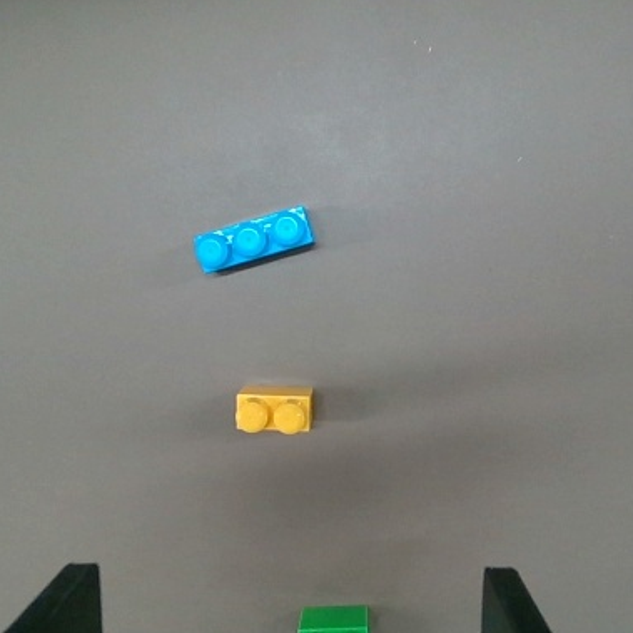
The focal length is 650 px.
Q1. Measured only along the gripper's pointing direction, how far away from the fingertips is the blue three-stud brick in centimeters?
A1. approx. 36.9 centimetres

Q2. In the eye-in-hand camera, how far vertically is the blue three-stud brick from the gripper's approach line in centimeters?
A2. up 11.4 centimetres

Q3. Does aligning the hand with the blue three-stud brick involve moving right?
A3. no

